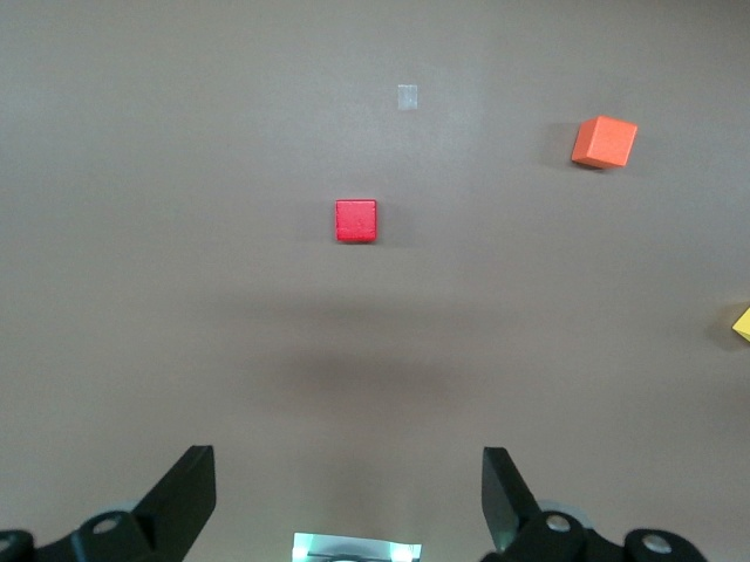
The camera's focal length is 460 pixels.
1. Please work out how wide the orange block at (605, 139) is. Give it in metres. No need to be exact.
0.06 m
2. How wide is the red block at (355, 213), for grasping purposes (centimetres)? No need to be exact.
5 cm
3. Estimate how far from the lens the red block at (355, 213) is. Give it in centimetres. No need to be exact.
55 cm
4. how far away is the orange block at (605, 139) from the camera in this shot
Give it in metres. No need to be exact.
0.54 m
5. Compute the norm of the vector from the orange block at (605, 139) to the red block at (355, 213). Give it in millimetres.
309 mm
